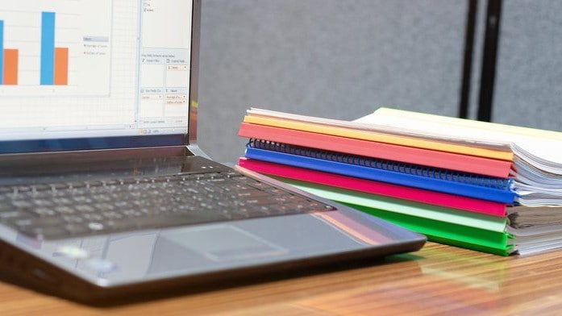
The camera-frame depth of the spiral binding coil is 1188 mm.
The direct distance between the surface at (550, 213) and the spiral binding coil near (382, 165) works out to 164 mm.
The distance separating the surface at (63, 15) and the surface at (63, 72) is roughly 51 mm.
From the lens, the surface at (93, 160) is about 1159 mm away.
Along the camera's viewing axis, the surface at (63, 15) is 1127 mm out.
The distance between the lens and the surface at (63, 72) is 1132 mm.
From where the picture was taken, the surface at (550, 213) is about 1171 mm away.
